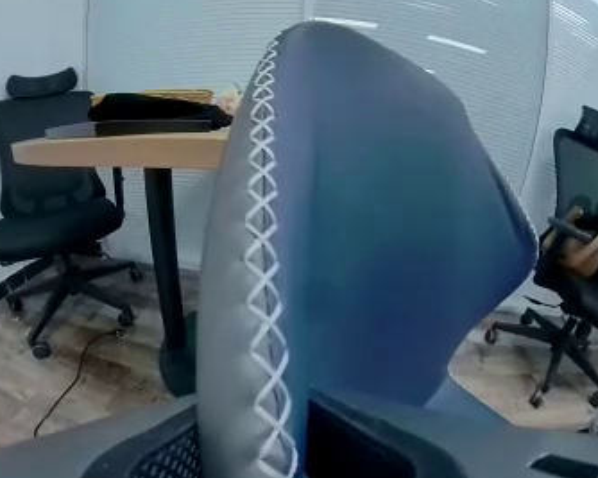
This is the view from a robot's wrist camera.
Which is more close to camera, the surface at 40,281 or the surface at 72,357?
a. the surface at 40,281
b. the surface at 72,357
b
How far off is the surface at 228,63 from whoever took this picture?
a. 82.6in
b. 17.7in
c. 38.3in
c
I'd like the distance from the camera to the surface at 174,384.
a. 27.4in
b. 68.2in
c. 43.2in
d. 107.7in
a
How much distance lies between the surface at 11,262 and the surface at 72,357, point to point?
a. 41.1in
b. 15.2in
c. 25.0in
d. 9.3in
b
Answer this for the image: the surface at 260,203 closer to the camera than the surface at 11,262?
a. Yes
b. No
a
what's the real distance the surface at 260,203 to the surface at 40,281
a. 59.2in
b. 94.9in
a
